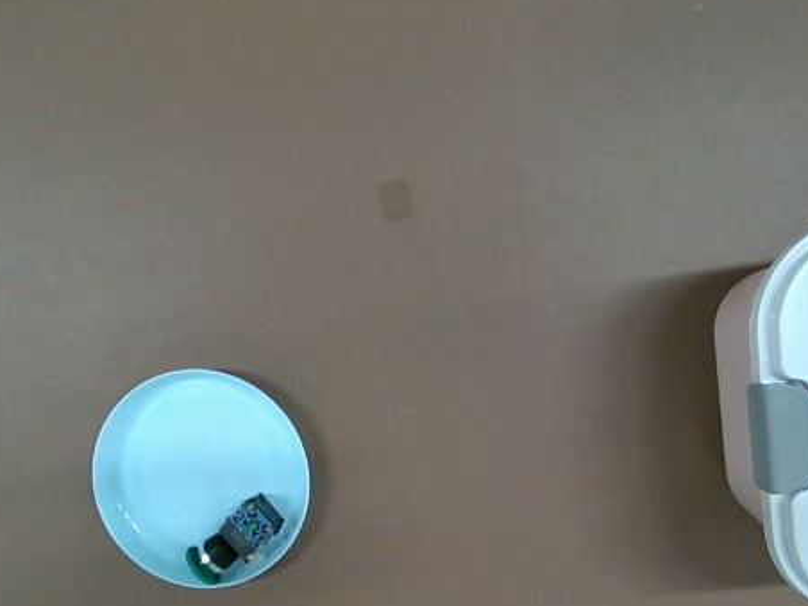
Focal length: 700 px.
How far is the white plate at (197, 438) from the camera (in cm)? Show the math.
Real span ≈ 18.5 cm
Opposite edges: (93, 479), (308, 479)
Span in the image = 308 - 93 = 215 px
Depth = focal length × real span / span in the image = 700 × 18.5 / 215 = 60.2 cm
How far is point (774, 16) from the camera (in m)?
0.513
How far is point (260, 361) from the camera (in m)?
0.577
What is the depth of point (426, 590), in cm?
58.6
